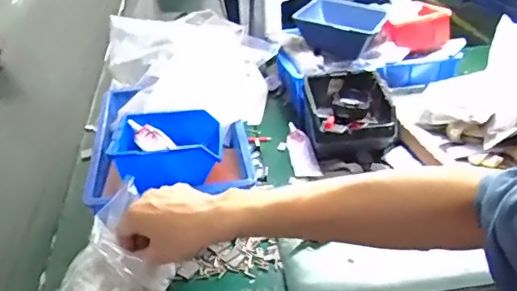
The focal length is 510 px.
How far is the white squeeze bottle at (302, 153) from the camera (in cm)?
78.9
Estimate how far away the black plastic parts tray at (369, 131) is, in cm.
79.2
